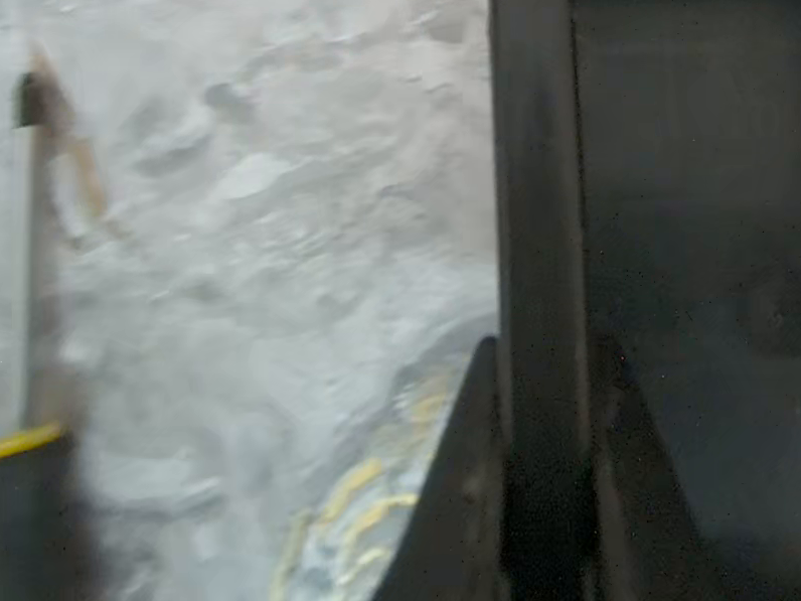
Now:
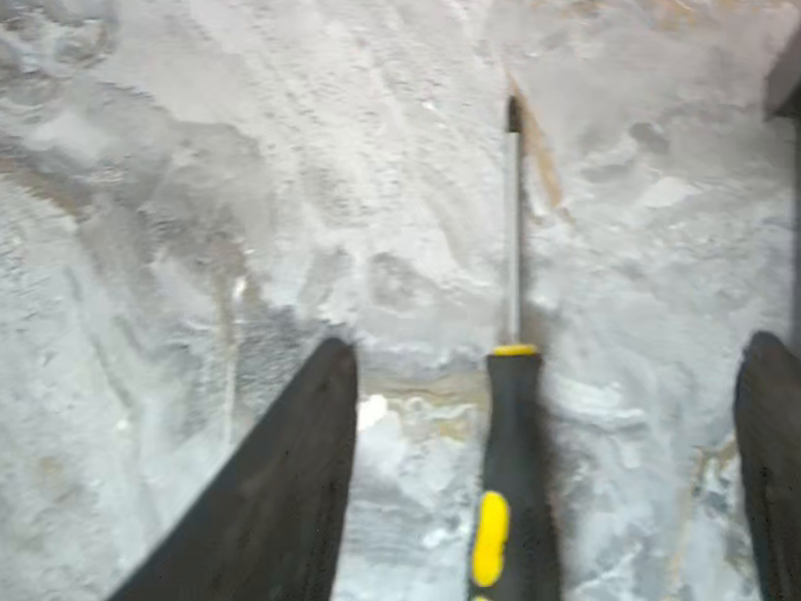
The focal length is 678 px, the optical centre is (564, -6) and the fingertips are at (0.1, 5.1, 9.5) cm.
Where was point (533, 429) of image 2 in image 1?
[67, 536]
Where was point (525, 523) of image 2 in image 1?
out of view
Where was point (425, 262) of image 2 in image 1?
out of view
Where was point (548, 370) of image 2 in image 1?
[90, 451]
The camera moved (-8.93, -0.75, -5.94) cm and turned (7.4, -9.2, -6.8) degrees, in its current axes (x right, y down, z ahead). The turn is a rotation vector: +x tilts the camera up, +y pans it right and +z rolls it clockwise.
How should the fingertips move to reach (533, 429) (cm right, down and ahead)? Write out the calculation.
In image 1: (67, 536)
Lens distortion: small
Without the rotation = (67, 536) rotated by (-7.4, 9.2, 6.8) degrees = (113, 564)
Parallax in x = 113 - 533 = -420 px
Pixels from centre = 113 - 564 = -451 px
Depth = (focal length * move right - pixels from centre * move ahead) / parallax = (678 * (-8.93) - (-451) * (-5.94)) / (-420) = (-6054.54 - 2678.94) / (-420) = -8733.48 / (-420) = 20.8 cm
Right of the camera: about -0.9 cm
Down from the camera: about 12.5 cm
From the fingertips = (right, down, depth) - fingertips = (-0.9, 12.5, 20.8) - (0.1, 5.1, 9.5) = (-1.0, 7.4, 11.3) cm
Between the fingers? no
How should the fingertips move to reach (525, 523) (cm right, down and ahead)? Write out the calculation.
In image 1: out of view, so can't triangulate
Depth: about 19.2 cm
Right of the camera: about -1.1 cm
Down from the camera: about 14.0 cm
From the fingertips = (right, down, depth) - fingertips = (-1.1, 14.0, 19.2) - (0.1, 5.1, 9.5) = (-1.2, 8.9, 9.7) cm
Between the fingers? no
